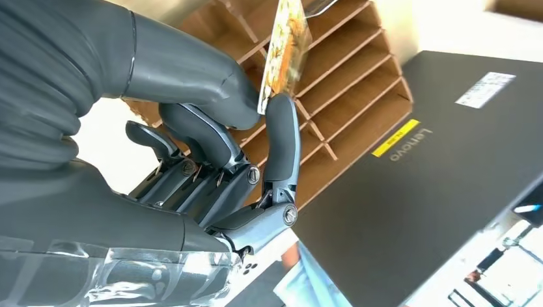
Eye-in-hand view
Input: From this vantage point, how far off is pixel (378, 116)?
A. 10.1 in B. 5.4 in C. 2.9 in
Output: A. 10.1 in
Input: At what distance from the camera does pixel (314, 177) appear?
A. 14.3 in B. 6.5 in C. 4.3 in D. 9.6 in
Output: D. 9.6 in
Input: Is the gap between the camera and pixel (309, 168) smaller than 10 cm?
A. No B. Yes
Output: A. No
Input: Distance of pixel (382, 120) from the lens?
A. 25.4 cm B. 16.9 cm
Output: A. 25.4 cm
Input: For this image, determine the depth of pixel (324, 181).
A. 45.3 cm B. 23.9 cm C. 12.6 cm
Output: B. 23.9 cm
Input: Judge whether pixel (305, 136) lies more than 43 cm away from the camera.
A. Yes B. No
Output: B. No
